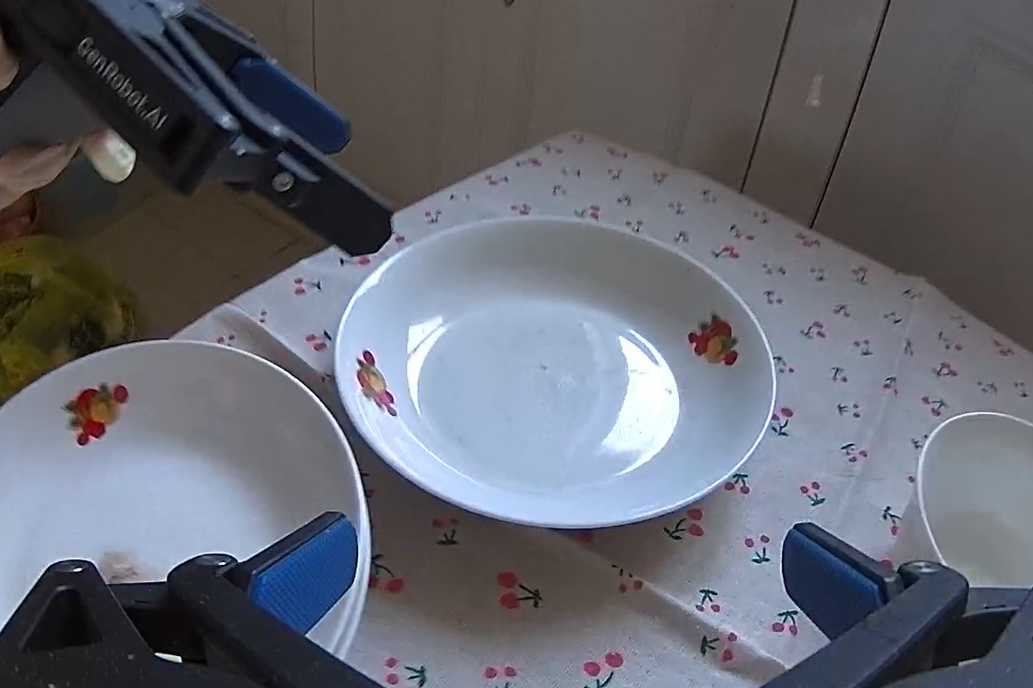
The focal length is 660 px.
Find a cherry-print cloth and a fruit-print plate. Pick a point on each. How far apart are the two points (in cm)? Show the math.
Cherry-print cloth: at (478, 607), depth ~ 21.2 cm
Fruit-print plate: at (547, 371), depth ~ 29.6 cm
Gap in the image plane ~ 8.2 cm
Depth gap = 29.6 - 21.2 = 8.4 cm
Total distance = sqrt(gap in the image plane**2 + depth gap**2) = sqrt(8.2**2 + 8.4**2) = 11.7 cm
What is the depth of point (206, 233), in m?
1.241
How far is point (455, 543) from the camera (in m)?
0.229
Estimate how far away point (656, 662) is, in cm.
20.4
